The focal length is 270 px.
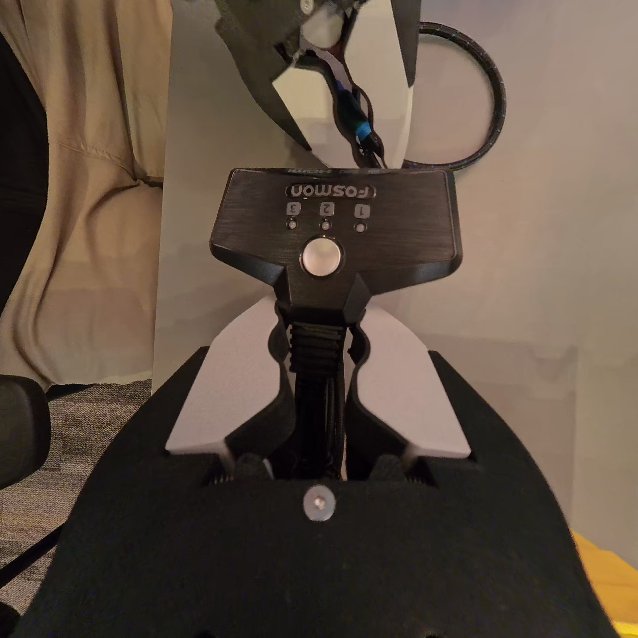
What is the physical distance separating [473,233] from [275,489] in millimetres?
240

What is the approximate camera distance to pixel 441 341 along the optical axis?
220 millimetres

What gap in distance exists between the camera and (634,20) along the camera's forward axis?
218 mm

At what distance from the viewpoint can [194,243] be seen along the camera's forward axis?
231 millimetres

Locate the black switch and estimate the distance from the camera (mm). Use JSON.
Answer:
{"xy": [331, 228], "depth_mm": 101}

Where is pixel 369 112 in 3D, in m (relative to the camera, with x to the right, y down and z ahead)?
(0.031, -0.126, 0.163)

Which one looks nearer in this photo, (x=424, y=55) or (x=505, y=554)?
(x=505, y=554)

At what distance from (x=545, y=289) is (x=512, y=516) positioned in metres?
0.229

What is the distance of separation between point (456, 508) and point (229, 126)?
29.1 cm

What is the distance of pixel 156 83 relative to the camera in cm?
27.2

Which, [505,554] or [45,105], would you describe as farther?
[45,105]

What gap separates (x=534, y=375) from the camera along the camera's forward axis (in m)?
0.216

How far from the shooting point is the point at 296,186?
0.345 feet

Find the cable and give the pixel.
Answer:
[500,97]

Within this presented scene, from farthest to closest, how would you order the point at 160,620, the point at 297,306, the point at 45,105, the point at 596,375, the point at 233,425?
the point at 45,105 → the point at 596,375 → the point at 297,306 → the point at 233,425 → the point at 160,620

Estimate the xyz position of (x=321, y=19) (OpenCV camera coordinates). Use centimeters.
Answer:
(0.1, -15.6, 14.0)

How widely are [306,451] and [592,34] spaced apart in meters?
0.383

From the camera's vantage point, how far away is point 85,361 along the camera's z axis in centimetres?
28.0

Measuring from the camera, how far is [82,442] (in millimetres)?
950
